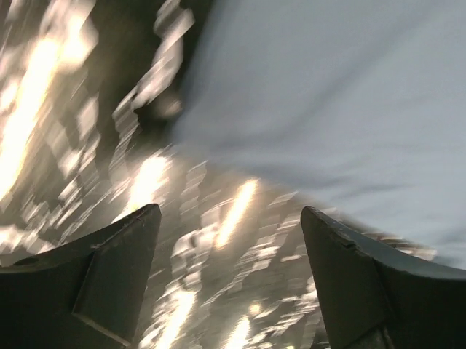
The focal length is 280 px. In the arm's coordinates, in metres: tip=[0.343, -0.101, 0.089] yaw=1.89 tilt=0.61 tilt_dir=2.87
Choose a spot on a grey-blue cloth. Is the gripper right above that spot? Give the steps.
Grey-blue cloth: at (332, 98)
Spot straight below the gripper: (193, 166)
Error right in the image ≈ 0.119 m
Error up in the image ≈ 0.049 m
Image right, in the arm's axes = (cos(yaw), sin(yaw)) = (cos(1.89), sin(1.89)) = (-0.314, 0.949)
Image up, in the arm's axes = (-sin(yaw), cos(yaw)) = (-0.949, -0.314)
Move = error right * image right + error up * image up = 0.119 * (-0.314, 0.949) + 0.049 * (-0.949, -0.314) = (-0.084, 0.098) m
New position = tip + move = (0.343, -0.101) + (-0.084, 0.098) = (0.259, -0.003) m
Length of the move = sqrt((-0.084)^2 + 0.098^2) = 0.129 m
Lined up (within 0.02 m)? 0.129 >= 0.02, so no
